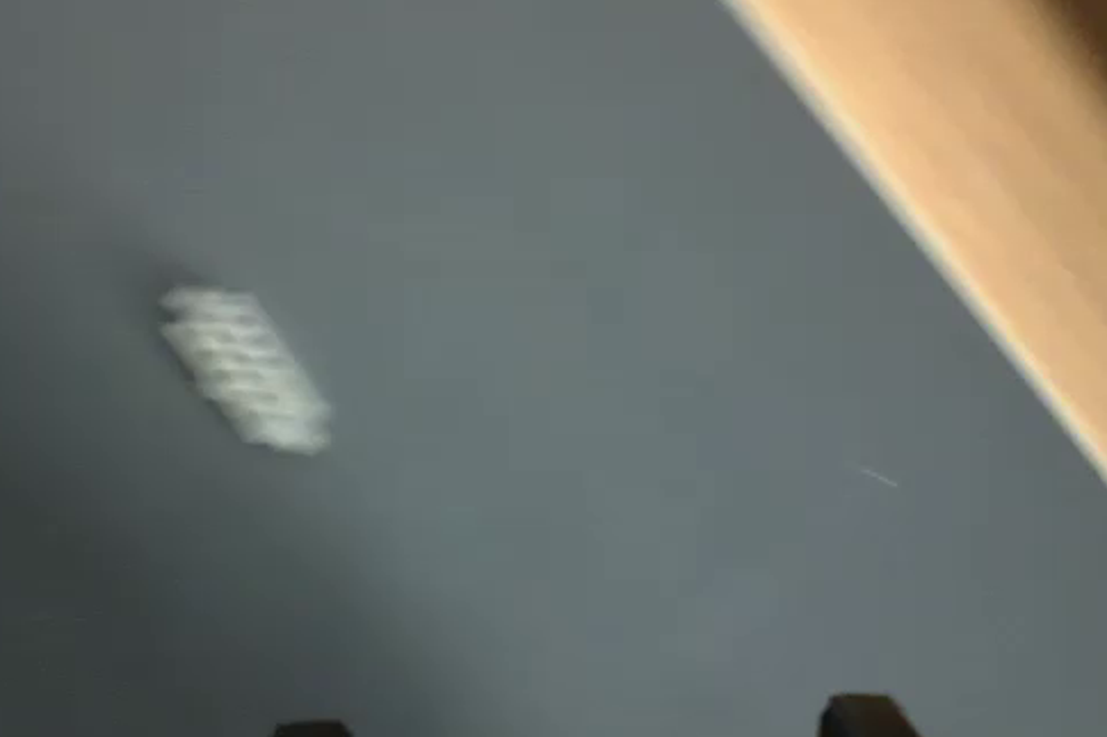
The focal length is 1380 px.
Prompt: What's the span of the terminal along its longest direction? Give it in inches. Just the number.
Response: 1.4

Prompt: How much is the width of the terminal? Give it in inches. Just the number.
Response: 0.7

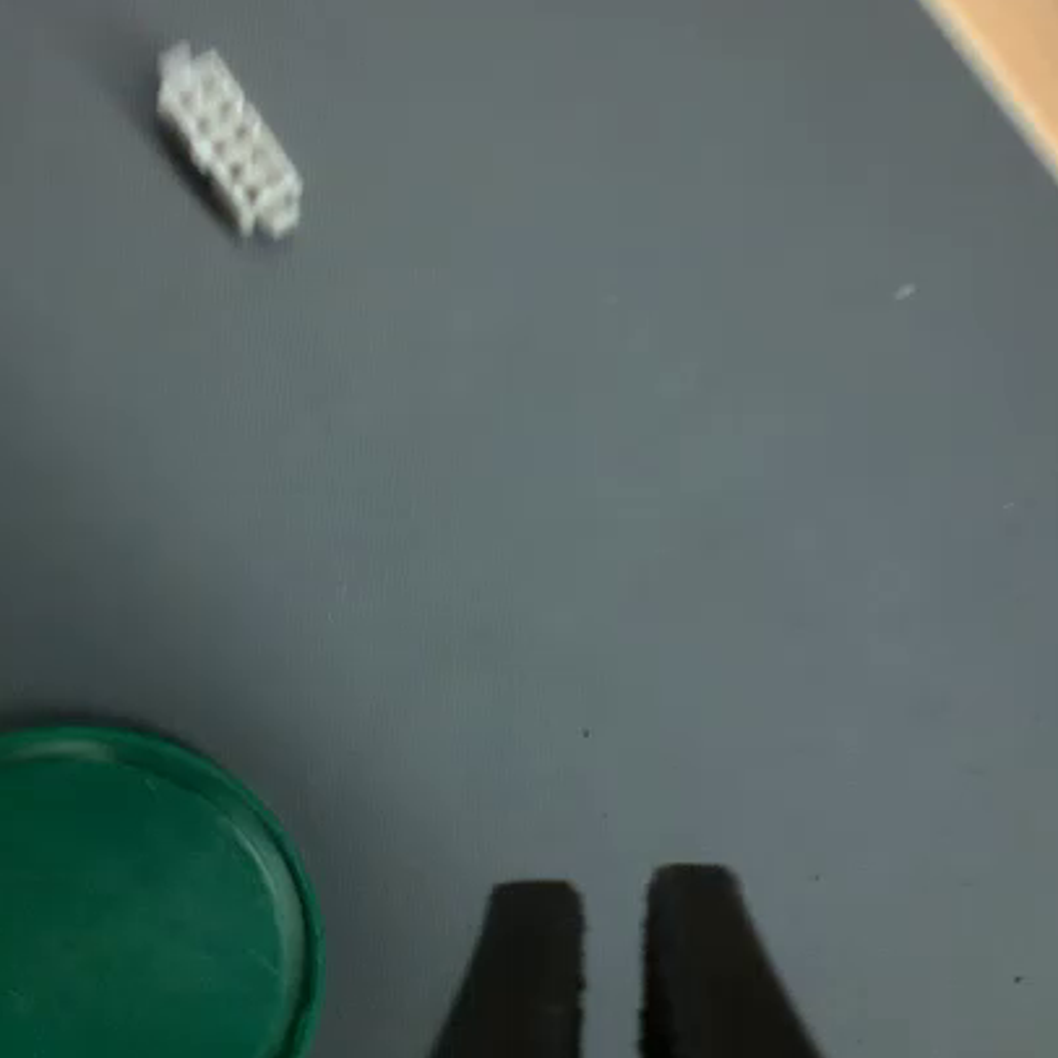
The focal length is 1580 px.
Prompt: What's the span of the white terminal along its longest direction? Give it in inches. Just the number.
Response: 1.4

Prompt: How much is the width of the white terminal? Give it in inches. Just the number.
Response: 0.5

